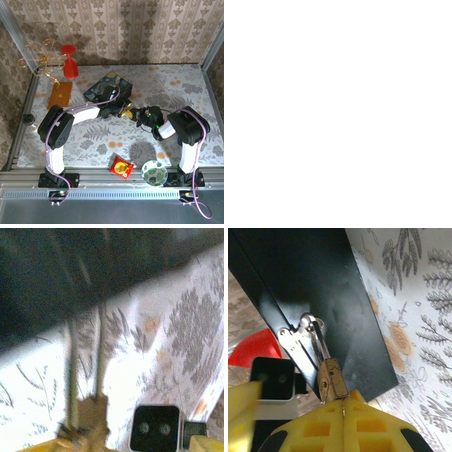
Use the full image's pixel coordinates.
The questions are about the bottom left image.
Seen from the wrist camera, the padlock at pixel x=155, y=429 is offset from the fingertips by 2.4 cm right.
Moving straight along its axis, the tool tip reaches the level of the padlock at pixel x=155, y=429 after 7.5 cm.
